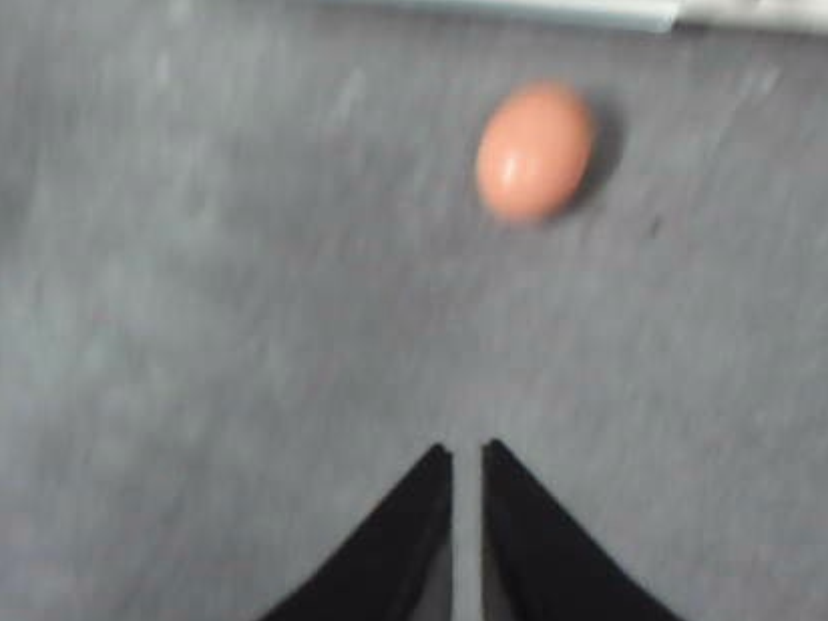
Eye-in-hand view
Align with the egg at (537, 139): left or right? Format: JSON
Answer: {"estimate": "right"}
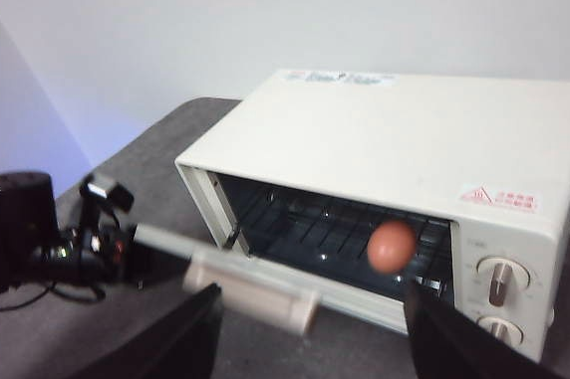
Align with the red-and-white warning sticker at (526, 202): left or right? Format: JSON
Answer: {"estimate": "right"}
